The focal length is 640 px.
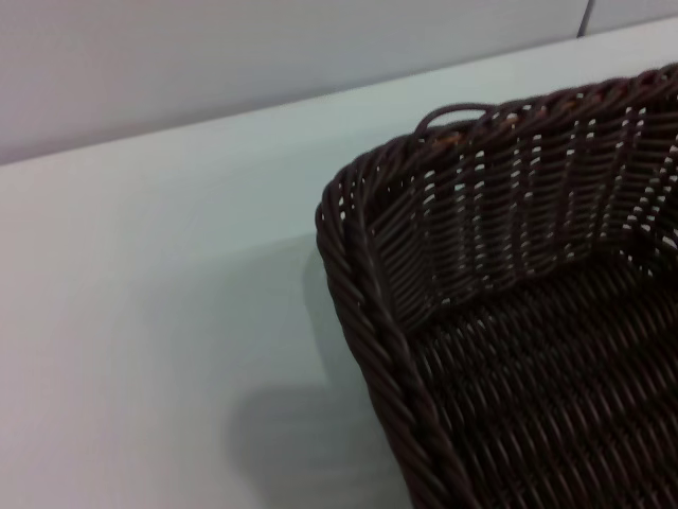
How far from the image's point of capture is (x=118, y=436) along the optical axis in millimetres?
332

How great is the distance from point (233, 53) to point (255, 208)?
3.75 inches

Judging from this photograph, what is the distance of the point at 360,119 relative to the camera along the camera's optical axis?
1.440ft

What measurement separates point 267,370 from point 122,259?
4.67 inches

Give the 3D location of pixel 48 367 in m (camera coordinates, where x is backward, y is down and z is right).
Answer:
(-0.353, 0.060, -0.154)

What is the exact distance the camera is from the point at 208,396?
344mm

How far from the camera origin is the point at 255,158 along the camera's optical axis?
42.9cm

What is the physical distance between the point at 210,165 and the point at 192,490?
207 mm

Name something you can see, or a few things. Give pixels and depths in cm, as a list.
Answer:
- brown basket (507, 319): 36.3 cm

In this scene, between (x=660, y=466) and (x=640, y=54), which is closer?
(x=660, y=466)

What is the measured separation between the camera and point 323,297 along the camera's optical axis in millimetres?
375

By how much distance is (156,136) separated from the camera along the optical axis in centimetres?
44.3

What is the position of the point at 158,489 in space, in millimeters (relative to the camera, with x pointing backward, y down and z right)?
(-316, 113, -84)

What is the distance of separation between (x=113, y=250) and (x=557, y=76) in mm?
319

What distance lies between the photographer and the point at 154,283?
38.4 cm

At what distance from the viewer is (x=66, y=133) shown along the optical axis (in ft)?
1.371
